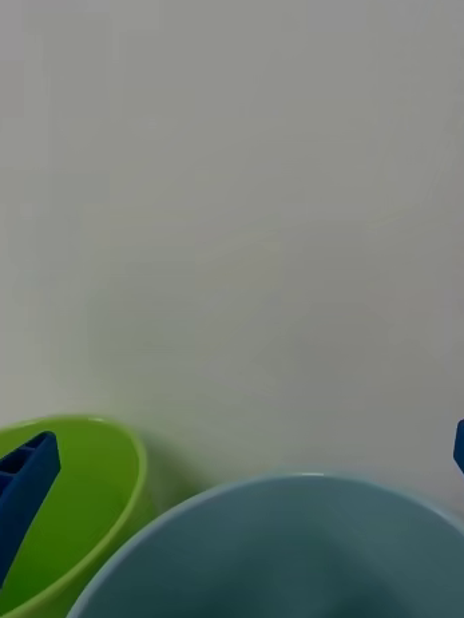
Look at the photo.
Query: Distance of the spot at pixel (440, 339) from the lens, in inches? Reply in plain English.
Result: Along the camera's viewing axis, the spot at pixel (440, 339) is 8.5 in out.
Query: distance from camera to the spot at pixel (256, 328), in inches? Reply in plain English.
Result: Relative to the camera, the spot at pixel (256, 328) sits at a depth of 10.3 in.
Query: Give the depth of the spot at pixel (167, 607) relative to the camera. In inches, please. Reply in plain English.
Result: The distance from the camera to the spot at pixel (167, 607) comes out to 9.3 in.
Query: How far back from the lens is the spot at pixel (107, 419), in inches? Reply in plain English.
Result: The spot at pixel (107, 419) has a depth from the camera of 13.2 in.
Query: Give me the range from the camera to the spot at pixel (388, 605). In inches, please. Reply in plain English.
Result: The distance between the lens and the spot at pixel (388, 605) is 9.2 in.
Query: Estimate how far from the lens the spot at pixel (114, 157) is. In inches, please. Reply in plain English.
Result: The distance between the lens and the spot at pixel (114, 157) is 10.6 in.
